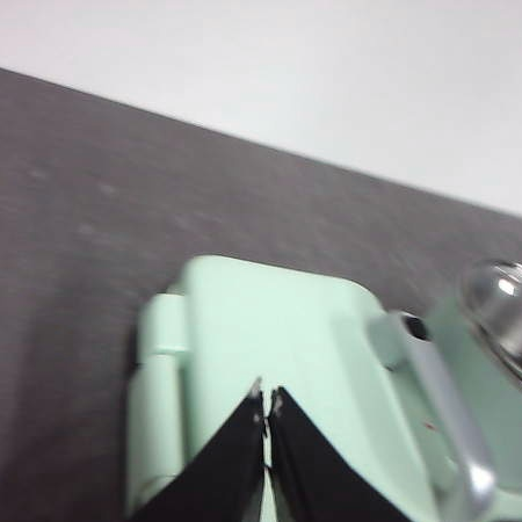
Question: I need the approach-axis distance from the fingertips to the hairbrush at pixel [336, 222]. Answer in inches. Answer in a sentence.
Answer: I don't see the hairbrush anywhere in the frame.

